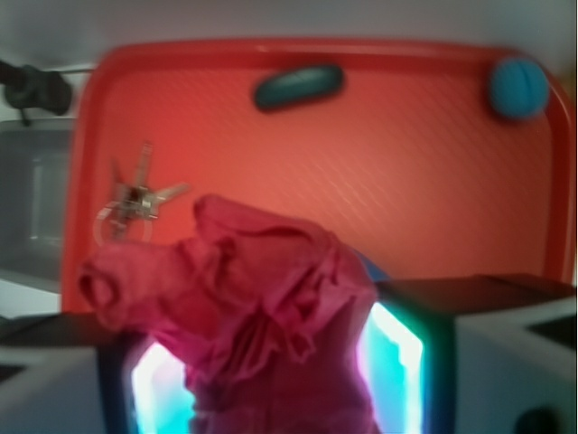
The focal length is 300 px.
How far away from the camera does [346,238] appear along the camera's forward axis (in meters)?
0.23

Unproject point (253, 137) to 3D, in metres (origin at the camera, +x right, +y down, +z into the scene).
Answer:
(-0.017, -0.067, 0.241)

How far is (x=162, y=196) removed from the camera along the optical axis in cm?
25.6

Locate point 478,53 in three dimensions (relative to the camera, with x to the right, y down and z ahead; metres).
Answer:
(0.143, -0.117, 0.194)

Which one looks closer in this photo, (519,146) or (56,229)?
(519,146)

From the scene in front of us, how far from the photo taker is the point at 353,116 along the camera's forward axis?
0.23m

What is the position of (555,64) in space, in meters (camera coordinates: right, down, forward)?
(0.195, -0.109, 0.179)

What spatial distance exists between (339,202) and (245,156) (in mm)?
84

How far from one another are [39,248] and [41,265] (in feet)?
0.10

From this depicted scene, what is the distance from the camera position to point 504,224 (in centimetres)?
20.6

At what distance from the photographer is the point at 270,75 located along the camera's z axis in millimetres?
240

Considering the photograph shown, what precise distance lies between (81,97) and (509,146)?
14.37 inches

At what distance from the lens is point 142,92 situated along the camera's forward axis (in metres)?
0.26

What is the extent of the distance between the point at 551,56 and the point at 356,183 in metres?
0.16

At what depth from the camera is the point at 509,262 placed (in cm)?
20.5

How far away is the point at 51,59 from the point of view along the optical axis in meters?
0.28

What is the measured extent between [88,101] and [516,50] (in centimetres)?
34.8

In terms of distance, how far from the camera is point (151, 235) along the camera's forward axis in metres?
0.26

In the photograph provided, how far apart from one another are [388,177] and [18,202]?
405mm
